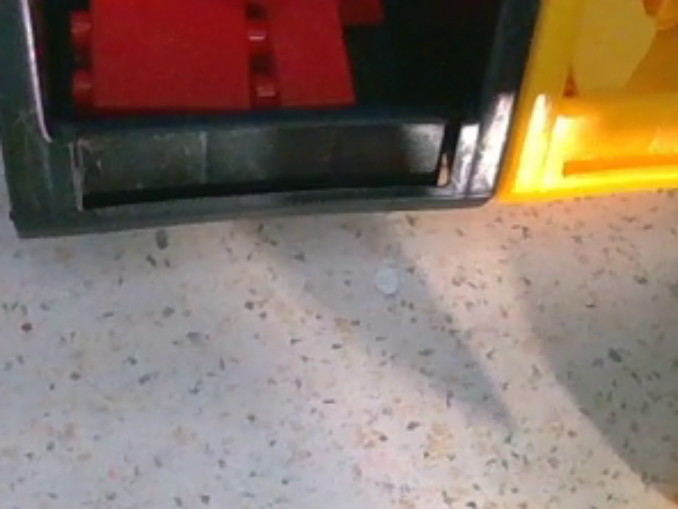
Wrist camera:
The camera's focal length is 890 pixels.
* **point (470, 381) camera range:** 253 millimetres
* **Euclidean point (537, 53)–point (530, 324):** 86 millimetres
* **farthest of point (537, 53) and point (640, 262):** Point (640, 262)
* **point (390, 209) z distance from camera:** 230 millimetres
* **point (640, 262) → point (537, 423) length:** 63 millimetres
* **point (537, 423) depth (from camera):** 254 millimetres
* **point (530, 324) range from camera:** 262 millimetres
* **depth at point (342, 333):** 247 millimetres
